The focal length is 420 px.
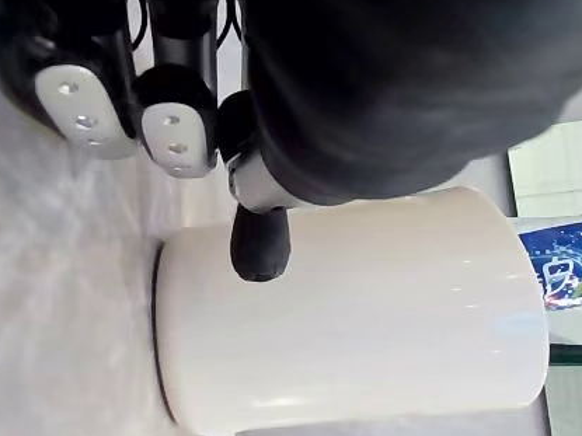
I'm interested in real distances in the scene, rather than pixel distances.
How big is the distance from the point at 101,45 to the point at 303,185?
0.050m

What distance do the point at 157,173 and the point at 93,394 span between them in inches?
3.23

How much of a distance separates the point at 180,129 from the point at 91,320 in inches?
2.36

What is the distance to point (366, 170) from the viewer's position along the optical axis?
73 mm

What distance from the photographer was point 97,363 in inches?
4.70

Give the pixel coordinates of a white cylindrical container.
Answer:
[351, 313]

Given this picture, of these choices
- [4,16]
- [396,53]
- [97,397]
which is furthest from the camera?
[97,397]

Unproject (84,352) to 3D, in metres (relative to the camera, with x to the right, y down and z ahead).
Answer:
(-0.055, 0.036, 0.111)

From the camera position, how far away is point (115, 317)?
0.130 m

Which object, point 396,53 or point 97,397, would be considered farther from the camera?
point 97,397

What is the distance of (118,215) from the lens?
5.16 inches

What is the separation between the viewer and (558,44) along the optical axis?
5.4cm

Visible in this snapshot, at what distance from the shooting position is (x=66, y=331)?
10.2 cm

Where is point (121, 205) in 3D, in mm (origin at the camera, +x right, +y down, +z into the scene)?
(-55, -4, 133)

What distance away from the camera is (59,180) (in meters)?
0.099

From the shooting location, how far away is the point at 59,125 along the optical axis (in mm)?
93

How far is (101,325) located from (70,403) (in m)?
0.021

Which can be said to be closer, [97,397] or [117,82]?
[117,82]
